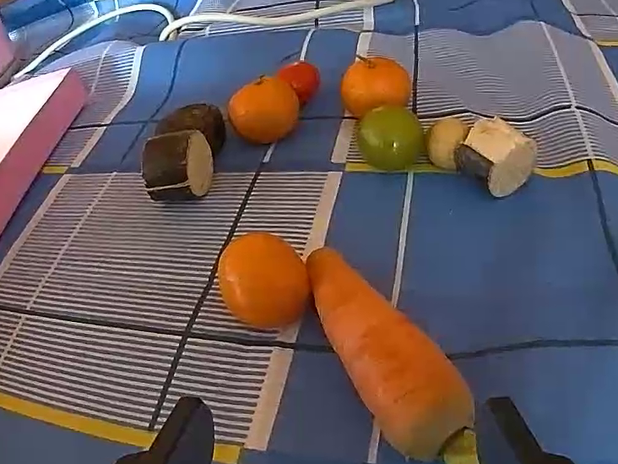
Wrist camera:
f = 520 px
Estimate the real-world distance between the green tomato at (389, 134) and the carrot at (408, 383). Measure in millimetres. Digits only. 133
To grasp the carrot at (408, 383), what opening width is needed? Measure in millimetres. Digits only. 26
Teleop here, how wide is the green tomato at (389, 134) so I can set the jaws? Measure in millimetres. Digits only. 32
